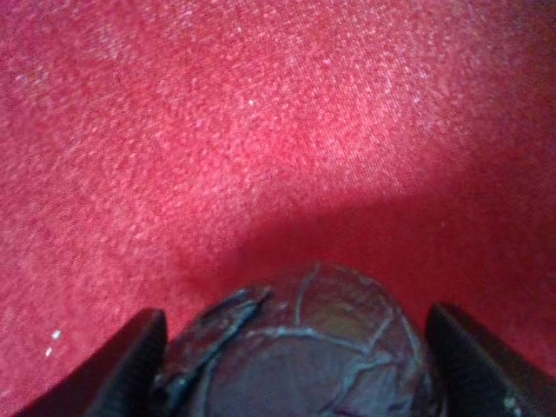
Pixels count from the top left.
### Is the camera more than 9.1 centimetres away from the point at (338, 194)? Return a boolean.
true

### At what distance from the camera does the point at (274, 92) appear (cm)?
14.6 centimetres

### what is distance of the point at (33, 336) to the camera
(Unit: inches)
6.6 inches

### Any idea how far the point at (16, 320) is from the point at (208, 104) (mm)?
90 millimetres

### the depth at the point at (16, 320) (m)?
0.165 metres

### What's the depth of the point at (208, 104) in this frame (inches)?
5.8 inches

